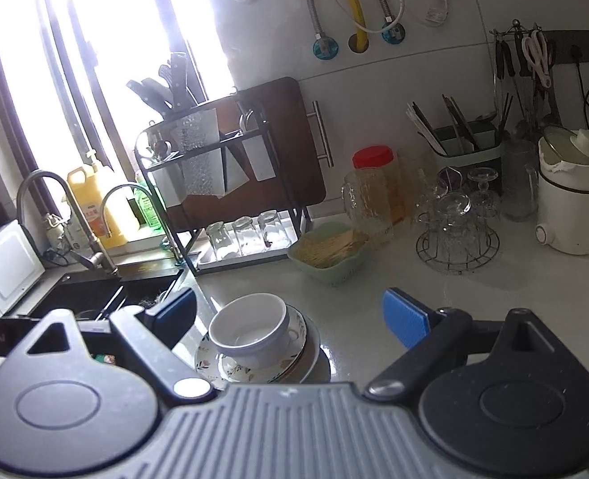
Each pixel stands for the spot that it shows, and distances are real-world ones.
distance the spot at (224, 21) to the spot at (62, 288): 1.08 m.
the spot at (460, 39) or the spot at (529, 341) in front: The spot at (529, 341).
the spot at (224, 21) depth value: 0.63 m.
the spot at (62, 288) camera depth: 1.02 m.
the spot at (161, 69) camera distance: 0.56 m.
